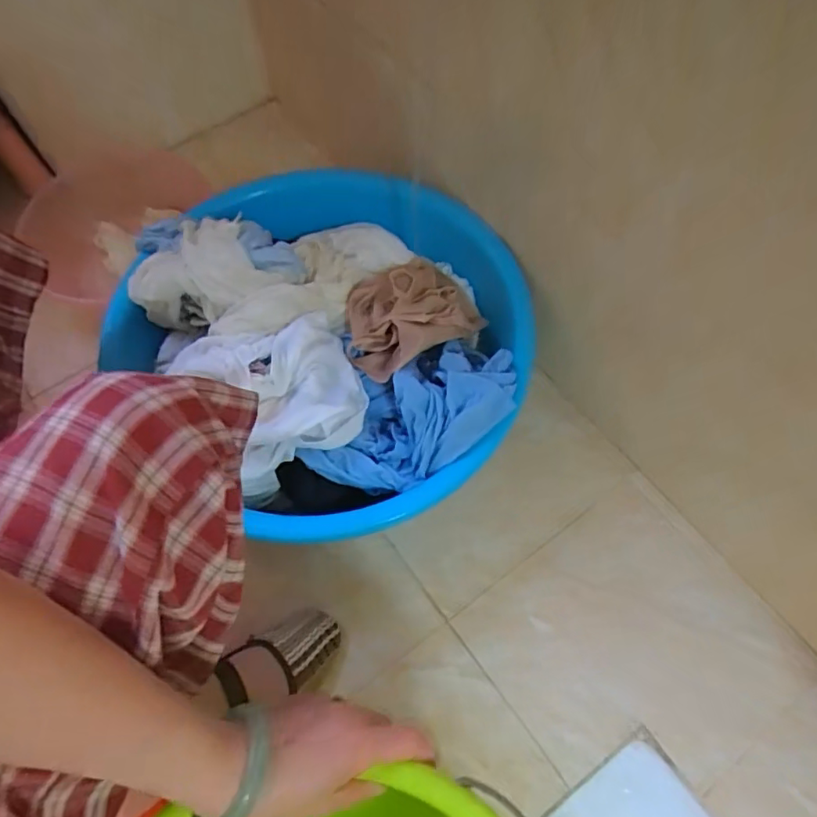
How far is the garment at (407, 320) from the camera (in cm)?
65.6
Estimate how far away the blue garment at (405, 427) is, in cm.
60.9
